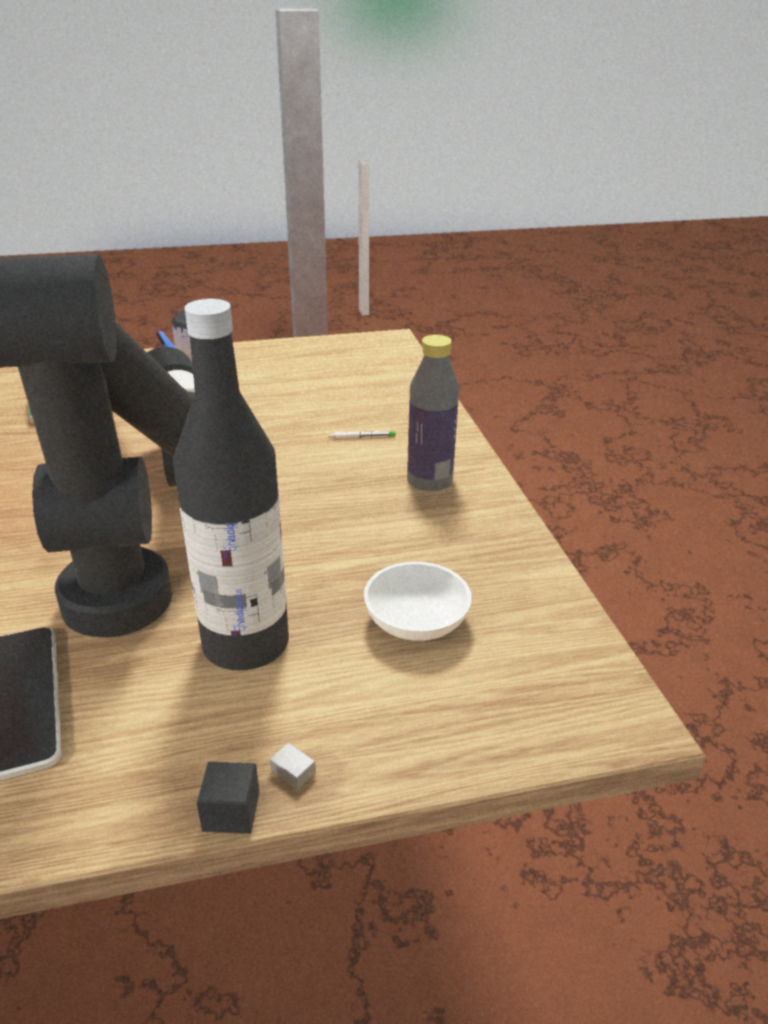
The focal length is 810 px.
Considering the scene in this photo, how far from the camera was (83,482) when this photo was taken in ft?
2.085

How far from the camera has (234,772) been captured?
0.550m

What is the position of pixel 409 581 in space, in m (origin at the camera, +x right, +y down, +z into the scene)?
(0.024, 0.065, 0.755)

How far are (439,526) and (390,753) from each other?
30.5 centimetres

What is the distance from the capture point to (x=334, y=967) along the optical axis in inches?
54.65

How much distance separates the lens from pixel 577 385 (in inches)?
132.33

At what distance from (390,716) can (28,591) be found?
1.220 ft

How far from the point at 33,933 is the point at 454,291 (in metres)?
3.629

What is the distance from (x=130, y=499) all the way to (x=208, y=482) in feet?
0.373

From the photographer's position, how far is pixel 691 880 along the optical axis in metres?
1.529

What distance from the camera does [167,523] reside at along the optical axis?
855 mm

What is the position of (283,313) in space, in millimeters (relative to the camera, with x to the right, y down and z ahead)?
(-502, -992, 4028)

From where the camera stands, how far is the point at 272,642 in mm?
676

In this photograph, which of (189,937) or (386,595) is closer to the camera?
(386,595)

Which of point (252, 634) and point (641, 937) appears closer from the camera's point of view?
point (252, 634)

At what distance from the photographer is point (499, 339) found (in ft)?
12.380

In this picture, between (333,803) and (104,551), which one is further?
(104,551)
